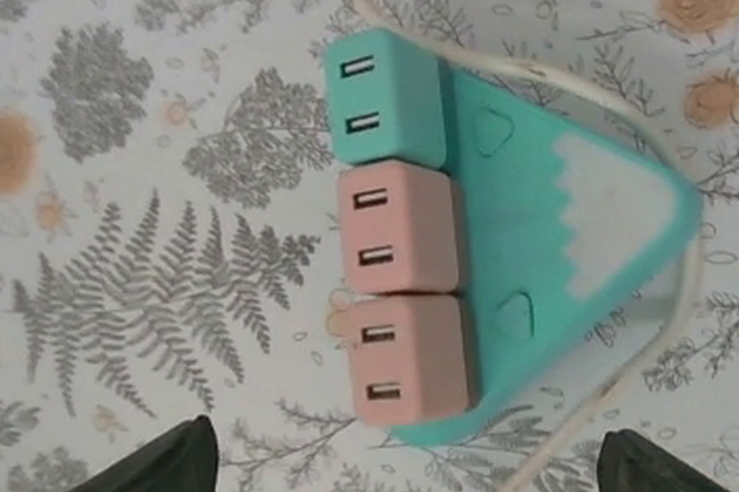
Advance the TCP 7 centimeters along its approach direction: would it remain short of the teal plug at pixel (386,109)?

Yes.

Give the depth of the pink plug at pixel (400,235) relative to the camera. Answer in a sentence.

Seen from the camera, the pink plug at pixel (400,235) lies at a depth of 25.3 centimeters.

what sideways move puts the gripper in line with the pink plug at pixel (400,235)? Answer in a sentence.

The sideways correction needed to align the end effector with the pink plug at pixel (400,235) is 0.4 centimeters to the left.

